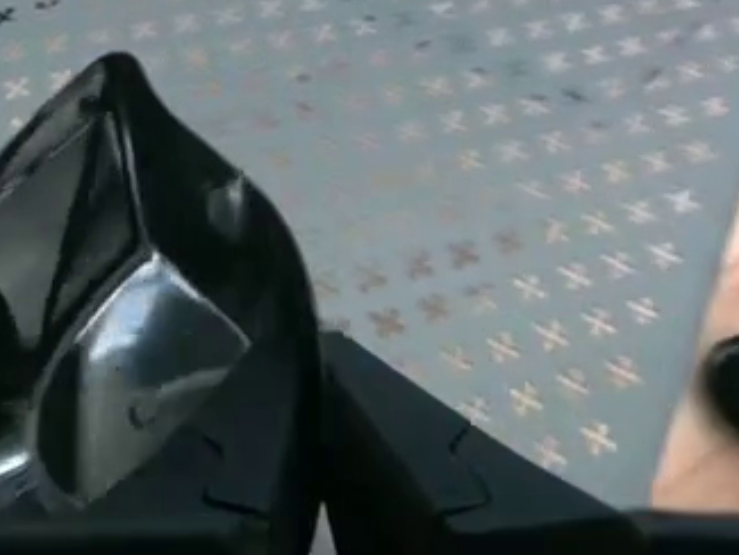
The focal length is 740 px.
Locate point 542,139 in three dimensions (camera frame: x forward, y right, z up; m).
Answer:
(0.188, 0.041, 0.034)

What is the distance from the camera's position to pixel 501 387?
0.527ft

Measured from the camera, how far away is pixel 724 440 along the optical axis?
1.049ft

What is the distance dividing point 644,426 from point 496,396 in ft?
0.104

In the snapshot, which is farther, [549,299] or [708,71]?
[708,71]

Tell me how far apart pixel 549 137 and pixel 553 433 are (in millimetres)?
72

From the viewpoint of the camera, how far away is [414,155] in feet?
0.591

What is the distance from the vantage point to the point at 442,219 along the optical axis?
17.4cm

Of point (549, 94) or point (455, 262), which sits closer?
point (455, 262)

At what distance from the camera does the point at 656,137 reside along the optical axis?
195 millimetres

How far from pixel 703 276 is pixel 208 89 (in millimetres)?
124

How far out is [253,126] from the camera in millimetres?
176

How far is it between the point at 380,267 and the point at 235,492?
0.355 ft

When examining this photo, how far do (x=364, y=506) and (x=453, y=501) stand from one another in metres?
0.021

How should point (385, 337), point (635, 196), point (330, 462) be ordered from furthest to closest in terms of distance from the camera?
point (635, 196)
point (385, 337)
point (330, 462)

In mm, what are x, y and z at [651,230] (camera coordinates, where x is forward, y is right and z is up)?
(184, 64, 11)

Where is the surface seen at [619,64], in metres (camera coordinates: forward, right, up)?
(0.202, 0.064, 0.056)

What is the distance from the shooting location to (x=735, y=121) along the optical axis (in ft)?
0.665

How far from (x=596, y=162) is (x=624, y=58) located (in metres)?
0.035

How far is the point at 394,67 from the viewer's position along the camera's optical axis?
0.191m

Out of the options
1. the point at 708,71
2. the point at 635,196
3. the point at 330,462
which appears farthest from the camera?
the point at 708,71

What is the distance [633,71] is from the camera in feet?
0.662

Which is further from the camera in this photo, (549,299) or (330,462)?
(549,299)
